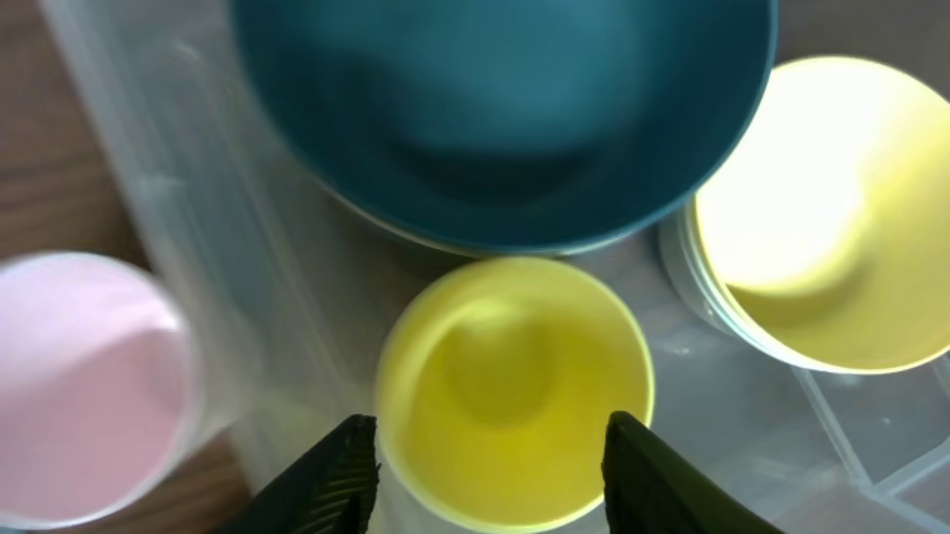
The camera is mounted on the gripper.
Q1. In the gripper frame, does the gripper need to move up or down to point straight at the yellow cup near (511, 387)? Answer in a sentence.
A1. You'd move down.

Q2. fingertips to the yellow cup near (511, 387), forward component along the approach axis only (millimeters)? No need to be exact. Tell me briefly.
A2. The yellow cup near (511, 387): 84 mm.

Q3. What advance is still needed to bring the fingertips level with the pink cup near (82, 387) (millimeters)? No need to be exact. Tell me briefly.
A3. Close to 66 mm.

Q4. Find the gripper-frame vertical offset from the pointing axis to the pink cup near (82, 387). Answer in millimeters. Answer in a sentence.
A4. It's 44 mm down.

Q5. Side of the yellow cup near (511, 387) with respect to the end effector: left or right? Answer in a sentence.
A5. Pretty sure it's right.

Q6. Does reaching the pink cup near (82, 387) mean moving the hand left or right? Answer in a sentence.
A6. The answer is left.

